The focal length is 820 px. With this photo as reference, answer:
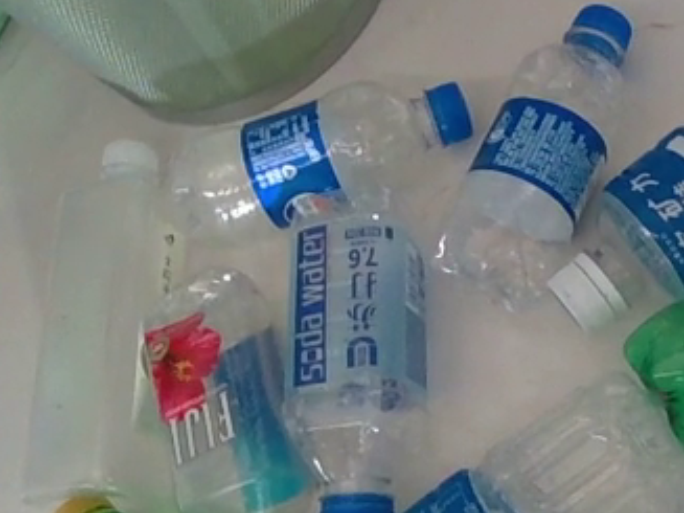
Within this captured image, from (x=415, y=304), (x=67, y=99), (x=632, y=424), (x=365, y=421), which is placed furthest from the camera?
(x=67, y=99)

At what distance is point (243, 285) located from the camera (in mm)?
421

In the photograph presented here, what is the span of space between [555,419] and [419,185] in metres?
0.162

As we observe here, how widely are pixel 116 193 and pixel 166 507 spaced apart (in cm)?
17.0

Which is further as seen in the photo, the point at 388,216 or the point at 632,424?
the point at 388,216

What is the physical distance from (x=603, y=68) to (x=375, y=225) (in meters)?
0.128

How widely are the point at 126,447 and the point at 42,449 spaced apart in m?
0.040

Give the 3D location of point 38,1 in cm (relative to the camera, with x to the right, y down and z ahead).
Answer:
(-15.0, -12.8, 44.5)

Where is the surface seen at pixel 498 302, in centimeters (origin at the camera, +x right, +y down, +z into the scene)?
(7.2, 2.1, 37.3)

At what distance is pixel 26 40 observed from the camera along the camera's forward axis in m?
0.649

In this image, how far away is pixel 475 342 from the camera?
0.388 metres

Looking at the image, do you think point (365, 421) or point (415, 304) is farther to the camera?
point (415, 304)

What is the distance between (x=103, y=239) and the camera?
1.495 feet

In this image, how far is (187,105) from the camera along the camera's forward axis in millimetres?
514

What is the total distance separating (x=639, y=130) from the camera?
39.6 centimetres

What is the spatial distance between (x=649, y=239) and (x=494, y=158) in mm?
81

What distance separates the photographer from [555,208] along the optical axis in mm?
350

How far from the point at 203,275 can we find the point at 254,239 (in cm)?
3.7

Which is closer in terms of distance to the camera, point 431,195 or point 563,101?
point 563,101

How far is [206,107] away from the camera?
1.684 feet

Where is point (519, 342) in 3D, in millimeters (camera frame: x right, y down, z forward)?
(84, 40, 378)

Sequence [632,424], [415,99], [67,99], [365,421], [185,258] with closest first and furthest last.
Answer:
[632,424]
[365,421]
[415,99]
[185,258]
[67,99]

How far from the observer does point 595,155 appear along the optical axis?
36.3 centimetres
